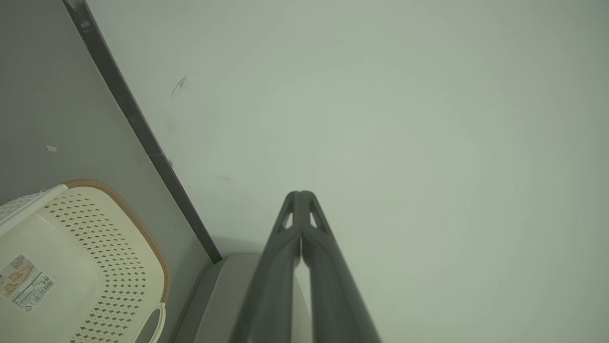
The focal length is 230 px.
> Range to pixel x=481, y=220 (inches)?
About 24.7 inches.
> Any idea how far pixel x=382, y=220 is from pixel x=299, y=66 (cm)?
About 47.1 centimetres.
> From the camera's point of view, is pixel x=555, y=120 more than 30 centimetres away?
Yes.
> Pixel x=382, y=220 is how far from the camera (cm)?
About 66.6 centimetres.
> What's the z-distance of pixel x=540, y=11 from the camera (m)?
About 0.341 metres.
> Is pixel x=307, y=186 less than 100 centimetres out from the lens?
Yes.
